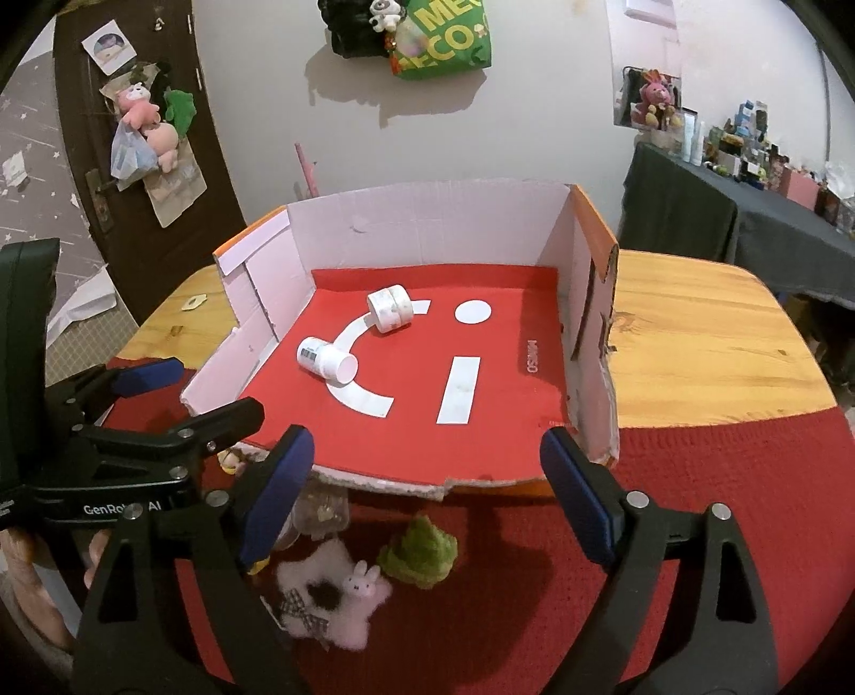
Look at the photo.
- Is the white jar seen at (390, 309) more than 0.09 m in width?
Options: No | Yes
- No
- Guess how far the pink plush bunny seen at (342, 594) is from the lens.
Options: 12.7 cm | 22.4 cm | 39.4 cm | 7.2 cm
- 12.7 cm
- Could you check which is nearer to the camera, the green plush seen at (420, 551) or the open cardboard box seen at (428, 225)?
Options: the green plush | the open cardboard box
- the green plush
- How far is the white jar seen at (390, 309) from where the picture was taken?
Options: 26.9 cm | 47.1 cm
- 26.9 cm
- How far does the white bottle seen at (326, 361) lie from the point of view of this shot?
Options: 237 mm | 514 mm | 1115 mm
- 237 mm
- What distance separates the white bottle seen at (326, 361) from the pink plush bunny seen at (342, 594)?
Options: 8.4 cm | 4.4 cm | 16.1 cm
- 16.1 cm
